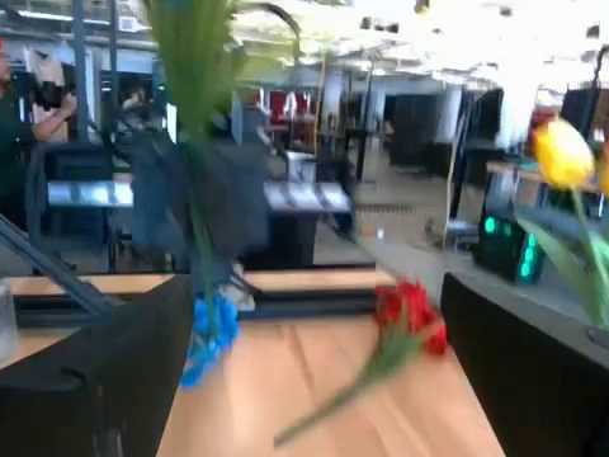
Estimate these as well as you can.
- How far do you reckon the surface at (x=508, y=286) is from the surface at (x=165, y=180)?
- Somewhere around 337.1 cm.
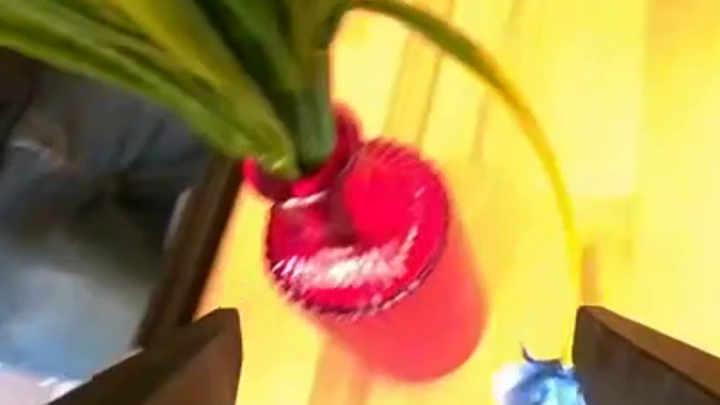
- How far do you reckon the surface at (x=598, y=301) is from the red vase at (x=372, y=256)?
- Somewhere around 12.3 cm.
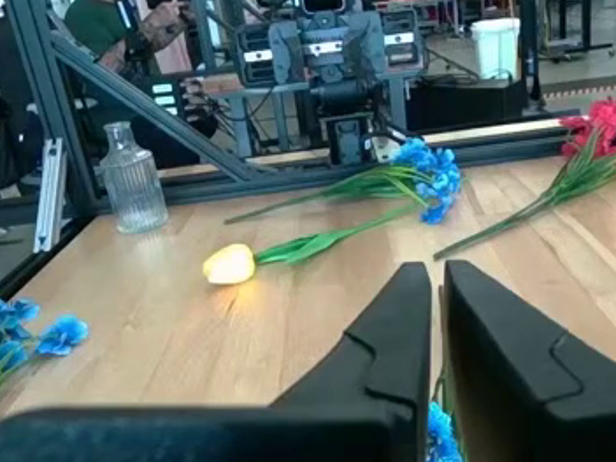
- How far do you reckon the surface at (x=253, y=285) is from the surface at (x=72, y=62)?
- Somewhere around 40.1 cm.
